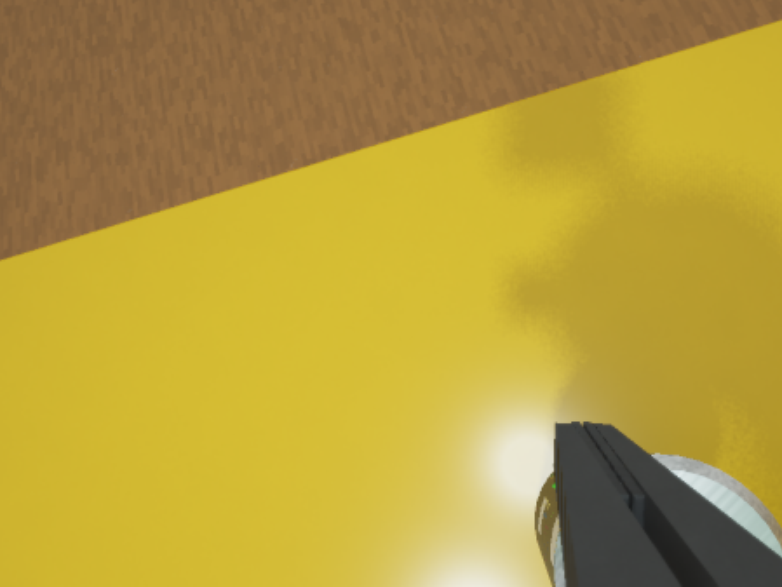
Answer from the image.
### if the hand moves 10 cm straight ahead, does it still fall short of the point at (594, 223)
yes

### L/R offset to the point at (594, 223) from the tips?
5.6 cm to the right, roughly.

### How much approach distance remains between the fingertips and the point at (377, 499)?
That'd be 14.5 cm.

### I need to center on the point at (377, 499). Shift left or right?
Going by the photo, left.

